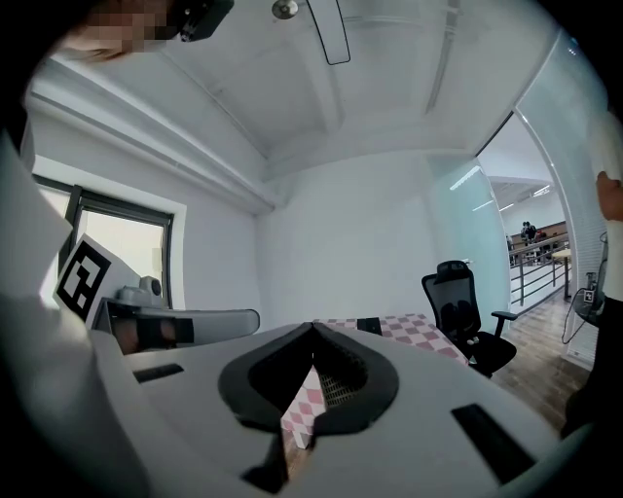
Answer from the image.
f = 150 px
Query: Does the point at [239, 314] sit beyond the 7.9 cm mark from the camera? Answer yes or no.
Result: Yes.
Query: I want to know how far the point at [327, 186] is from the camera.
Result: The camera is separated from the point at [327, 186] by 178 cm.
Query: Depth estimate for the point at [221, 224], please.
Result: The camera is separated from the point at [221, 224] by 149 cm.
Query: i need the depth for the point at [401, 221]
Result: The point at [401, 221] sits 149 cm from the camera.
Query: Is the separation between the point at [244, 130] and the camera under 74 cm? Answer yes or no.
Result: No.
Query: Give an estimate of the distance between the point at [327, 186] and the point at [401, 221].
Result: As the crow flies, the point at [327, 186] to the point at [401, 221] is 98 cm.
